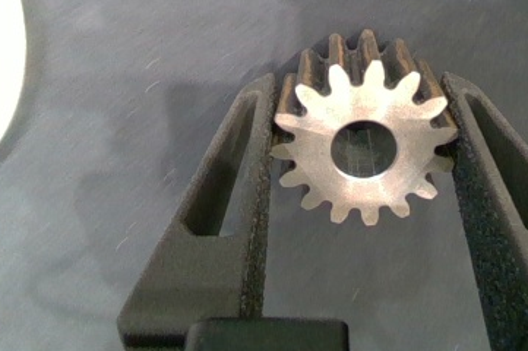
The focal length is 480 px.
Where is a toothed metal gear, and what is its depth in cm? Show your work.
Pixel: (361, 89)
Edges: (275, 120), (455, 135)
Size in pixels = sqrt((455 - 275)^2 + (135 - 120)^2) = 181 px
True size ≈ 4.0 cm
Depth = focal length * true size / size in pixels = 480 * 4.0 / 181 = 10.6 cm
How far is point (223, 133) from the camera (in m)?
0.099
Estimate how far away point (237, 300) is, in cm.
6.7
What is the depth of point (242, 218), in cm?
7.8
